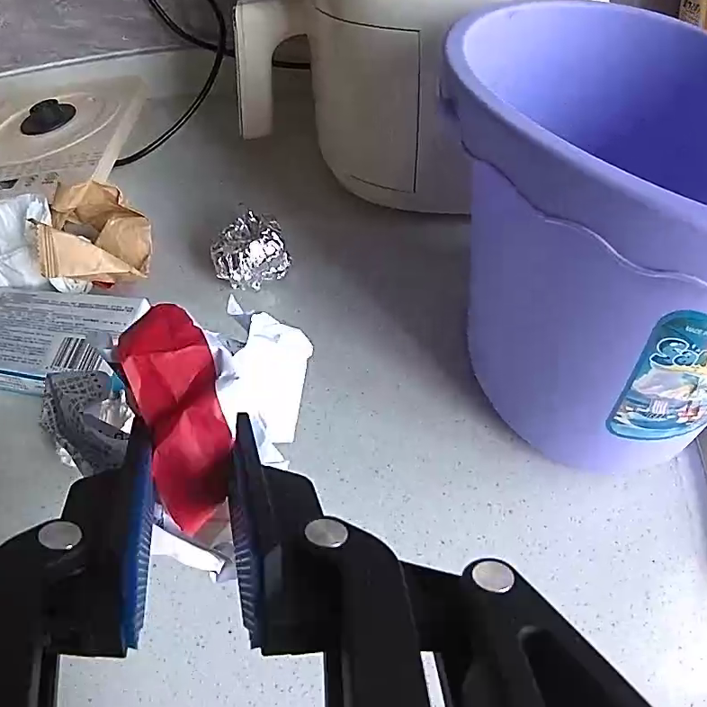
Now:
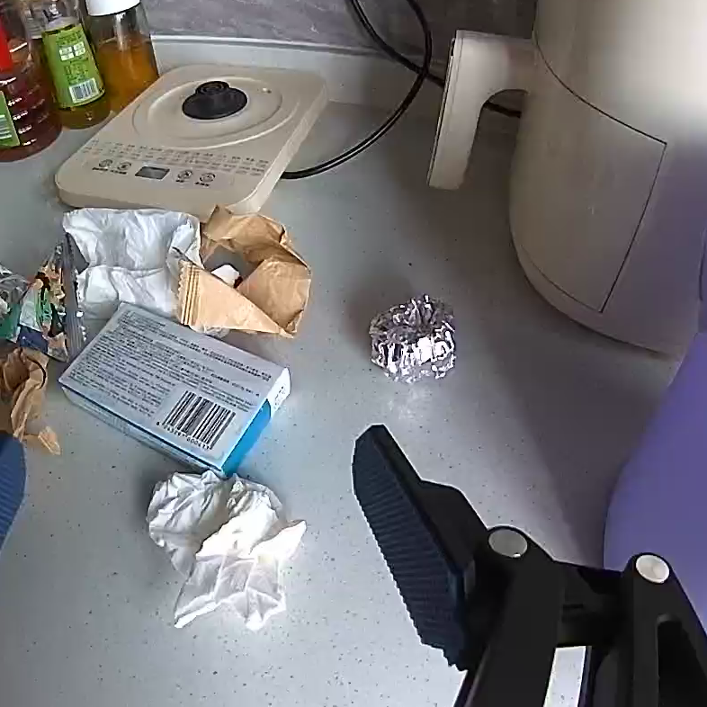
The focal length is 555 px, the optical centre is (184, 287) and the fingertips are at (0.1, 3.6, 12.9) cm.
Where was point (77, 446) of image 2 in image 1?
out of view
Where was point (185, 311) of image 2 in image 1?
[48, 269]
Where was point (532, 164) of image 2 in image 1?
[321, 91]
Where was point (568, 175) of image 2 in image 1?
[350, 87]
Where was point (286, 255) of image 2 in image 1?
[126, 212]
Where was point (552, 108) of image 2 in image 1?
[325, 38]
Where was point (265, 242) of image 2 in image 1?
[106, 208]
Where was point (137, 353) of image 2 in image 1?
[17, 321]
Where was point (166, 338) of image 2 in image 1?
[39, 304]
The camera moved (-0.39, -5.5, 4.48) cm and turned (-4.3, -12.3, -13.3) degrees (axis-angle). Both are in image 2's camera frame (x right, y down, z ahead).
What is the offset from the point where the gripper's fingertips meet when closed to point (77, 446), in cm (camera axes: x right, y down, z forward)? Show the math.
In image 1: out of view, so can't triangulate
Depth: about 28.5 cm
Right of the camera: about -5.7 cm
Down from the camera: about 8.5 cm
Offset = (right, down, depth) - fingertips = (-5.7, 8.5, 28.5) - (0.1, 3.6, 12.9) = (-5.8, 4.9, 15.6) cm
Between the fingers? no
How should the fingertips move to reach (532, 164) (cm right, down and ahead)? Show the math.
In image 1: (321, 91)
Lens distortion: too large to triangulate
Depth: about 27.0 cm
Right of the camera: about 20.2 cm
Down from the camera: about -7.1 cm
Offset = (right, down, depth) - fingertips = (20.2, -7.1, 27.0) - (0.1, 3.6, 12.9) = (20.1, -10.7, 14.1) cm
Between the fingers? no
